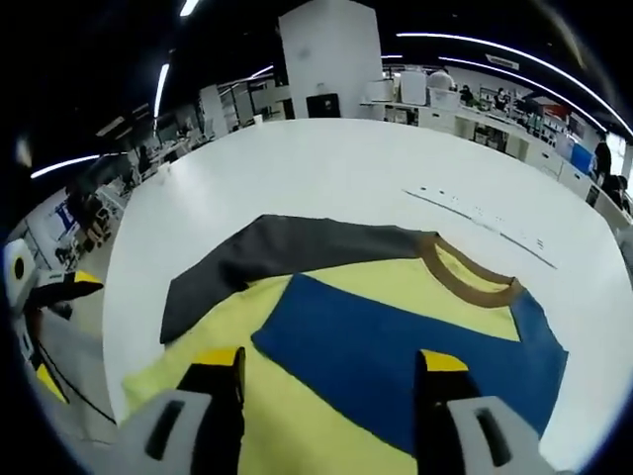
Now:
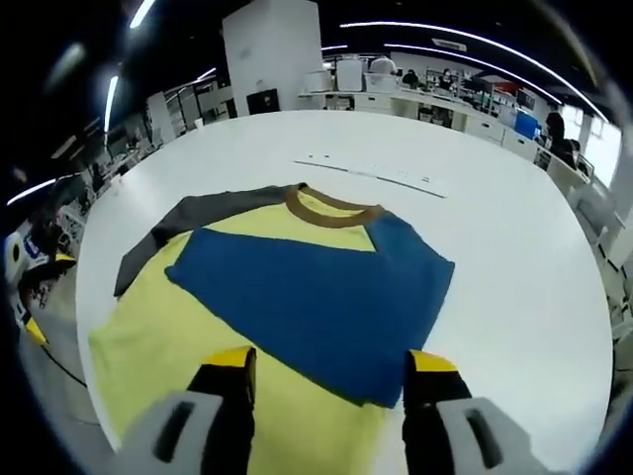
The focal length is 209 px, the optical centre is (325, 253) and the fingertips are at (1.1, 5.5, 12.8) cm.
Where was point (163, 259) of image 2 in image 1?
[241, 311]
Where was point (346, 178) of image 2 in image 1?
[473, 230]
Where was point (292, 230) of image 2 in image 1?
[438, 304]
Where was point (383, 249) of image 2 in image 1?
[525, 339]
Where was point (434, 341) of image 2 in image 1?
[546, 438]
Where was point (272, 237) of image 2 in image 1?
[414, 312]
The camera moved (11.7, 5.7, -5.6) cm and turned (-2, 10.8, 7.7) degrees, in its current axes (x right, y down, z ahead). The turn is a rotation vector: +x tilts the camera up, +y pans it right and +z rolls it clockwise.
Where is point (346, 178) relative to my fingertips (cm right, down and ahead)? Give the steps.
In image 1: (473, 230)
Lens distortion: too large to triangulate
Estimated depth ≈ 32.6 cm
Right of the camera ≈ 3.5 cm
Down from the camera ≈ -12.3 cm
From the fingertips = (right, down, depth) − fingertips = (3.5, -12.3, 32.6) − (1.1, 5.5, 12.8) = (2.4, -17.8, 19.8) cm
Between the fingers? no
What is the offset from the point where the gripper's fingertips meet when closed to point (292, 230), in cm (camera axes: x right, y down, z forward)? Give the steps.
In image 1: (438, 304)
Lens distortion: too large to triangulate
Estimated depth ≈ 23.8 cm
Right of the camera = (x − centre x) × depth ÷ focal length = (292 − 325) × 23.8 ÷ 209 = -3.8 cm
Down from the camera = (y − centre y) × depth ÷ focal length = (230 − 253) × 23.8 ÷ 209 = -2.6 cm
From the fingertips = (right, down, depth) − fingertips = (-3.8, -2.6, 23.8) − (1.1, 5.5, 12.8) = (-4.9, -8.1, 11.0) cm
Between the fingers? no
